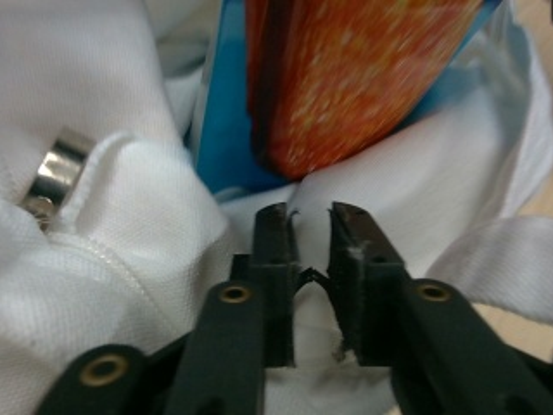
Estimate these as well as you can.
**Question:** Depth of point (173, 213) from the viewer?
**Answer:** 13.0 cm

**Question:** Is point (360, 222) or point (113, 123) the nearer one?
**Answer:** point (360, 222)

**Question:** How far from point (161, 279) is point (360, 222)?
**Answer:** 6.4 cm

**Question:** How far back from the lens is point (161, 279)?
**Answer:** 11.7 cm

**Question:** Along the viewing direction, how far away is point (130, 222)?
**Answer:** 12.5 cm

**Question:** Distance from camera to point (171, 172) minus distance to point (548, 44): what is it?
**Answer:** -18.9 cm

